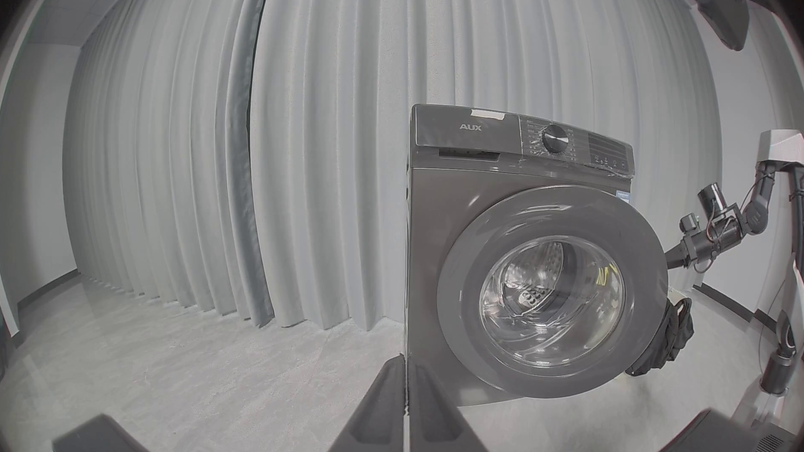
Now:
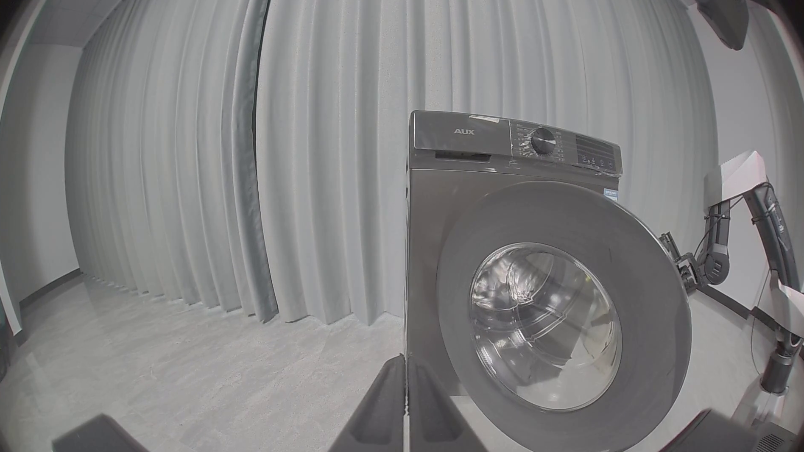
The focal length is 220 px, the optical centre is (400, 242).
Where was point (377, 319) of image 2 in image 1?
[376, 325]
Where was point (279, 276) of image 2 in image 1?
[274, 279]
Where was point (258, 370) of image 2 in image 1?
[253, 377]
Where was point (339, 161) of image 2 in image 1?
[337, 160]
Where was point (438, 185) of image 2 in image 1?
[442, 186]
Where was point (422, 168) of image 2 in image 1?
[424, 167]
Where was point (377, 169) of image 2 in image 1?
[376, 168]
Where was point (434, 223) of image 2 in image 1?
[437, 227]
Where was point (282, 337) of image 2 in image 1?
[278, 342]
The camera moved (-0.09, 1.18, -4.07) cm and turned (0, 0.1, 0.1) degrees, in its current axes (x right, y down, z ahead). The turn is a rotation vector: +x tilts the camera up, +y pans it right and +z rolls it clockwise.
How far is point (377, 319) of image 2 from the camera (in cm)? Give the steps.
In image 1: (376, 325)
Lens distortion: small
Without the rotation = (376, 325) rotated by (0, -0.1, -0.1) degrees = (376, 325)
Shift in y = 325 − 319 = 6 px, too small to triangulate
Depth by eye ≈ 110.7 cm
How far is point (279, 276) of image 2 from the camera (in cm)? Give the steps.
In image 1: (274, 279)
Lens distortion: too large to triangulate
Depth by eye ≈ 95.1 cm
